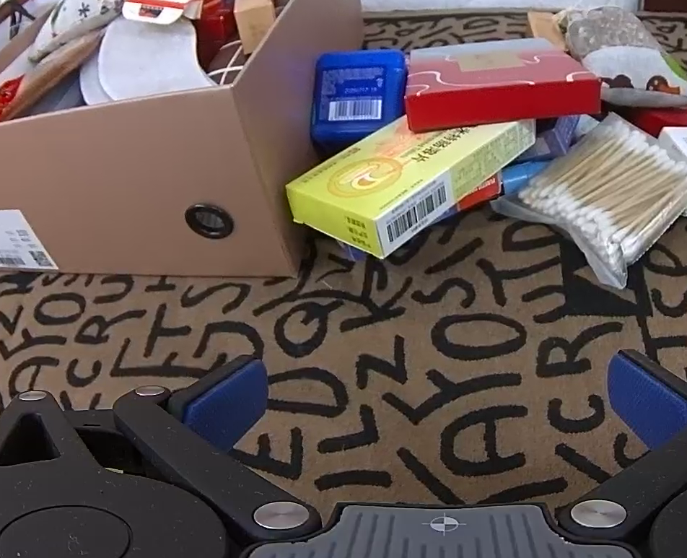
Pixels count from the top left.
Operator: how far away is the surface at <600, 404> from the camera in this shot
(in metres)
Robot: 0.209 m
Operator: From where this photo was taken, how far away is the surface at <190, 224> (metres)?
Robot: 0.270 m
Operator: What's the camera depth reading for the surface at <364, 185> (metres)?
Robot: 0.237 m
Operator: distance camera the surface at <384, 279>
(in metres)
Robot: 0.274 m
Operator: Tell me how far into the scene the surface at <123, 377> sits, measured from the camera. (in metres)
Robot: 0.269 m
